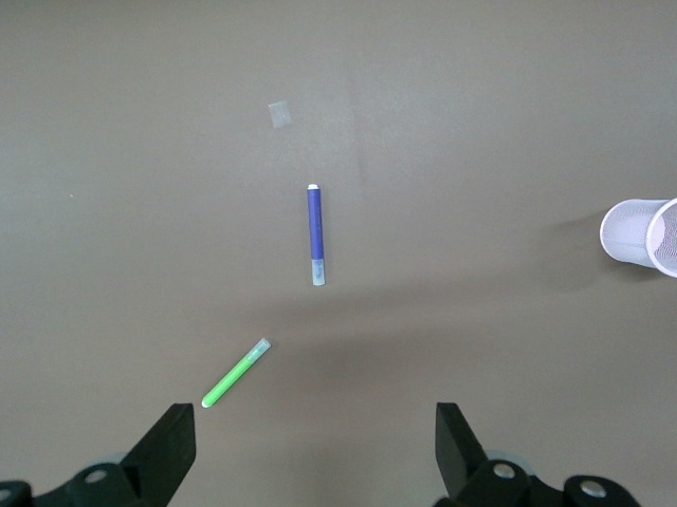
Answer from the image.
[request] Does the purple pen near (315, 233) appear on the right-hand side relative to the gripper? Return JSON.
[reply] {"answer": false}
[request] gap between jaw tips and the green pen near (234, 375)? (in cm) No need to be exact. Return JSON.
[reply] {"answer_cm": 44}
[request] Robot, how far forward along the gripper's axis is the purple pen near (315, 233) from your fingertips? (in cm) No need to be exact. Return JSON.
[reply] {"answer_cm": 38}
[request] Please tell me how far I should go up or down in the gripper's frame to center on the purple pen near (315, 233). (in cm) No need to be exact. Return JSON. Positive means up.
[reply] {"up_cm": 6}
